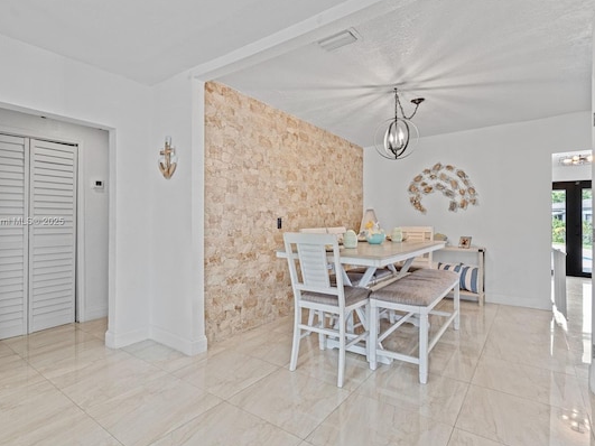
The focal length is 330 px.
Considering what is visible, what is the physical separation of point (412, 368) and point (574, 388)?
97 cm

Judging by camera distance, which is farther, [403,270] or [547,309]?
[547,309]

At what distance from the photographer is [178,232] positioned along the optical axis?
287 centimetres

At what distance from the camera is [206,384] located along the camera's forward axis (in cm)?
224

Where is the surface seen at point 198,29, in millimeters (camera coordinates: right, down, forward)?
(-656, -1280, 2176)

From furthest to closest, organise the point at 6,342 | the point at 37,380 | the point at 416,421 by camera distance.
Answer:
1. the point at 6,342
2. the point at 37,380
3. the point at 416,421

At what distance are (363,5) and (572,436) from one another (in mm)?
2492

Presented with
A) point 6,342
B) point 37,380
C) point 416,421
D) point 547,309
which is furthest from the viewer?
point 547,309

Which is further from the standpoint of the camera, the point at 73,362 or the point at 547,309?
the point at 547,309

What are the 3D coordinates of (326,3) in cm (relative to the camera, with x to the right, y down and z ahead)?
(16, -125, 192)

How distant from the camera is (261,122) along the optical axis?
11.6 ft

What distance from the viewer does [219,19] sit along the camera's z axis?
6.77 feet

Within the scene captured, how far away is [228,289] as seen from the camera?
3151 millimetres

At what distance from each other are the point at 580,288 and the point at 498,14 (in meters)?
5.25

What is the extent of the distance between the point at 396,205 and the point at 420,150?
0.90m

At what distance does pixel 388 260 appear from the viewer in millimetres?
2289

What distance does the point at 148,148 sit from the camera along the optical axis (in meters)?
3.10

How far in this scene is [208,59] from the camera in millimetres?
2598

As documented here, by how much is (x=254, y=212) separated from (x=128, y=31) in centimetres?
186

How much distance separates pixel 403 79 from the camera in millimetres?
2991

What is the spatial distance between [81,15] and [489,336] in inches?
162

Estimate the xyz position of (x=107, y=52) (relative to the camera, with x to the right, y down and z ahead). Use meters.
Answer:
(-1.44, -1.29, 2.44)
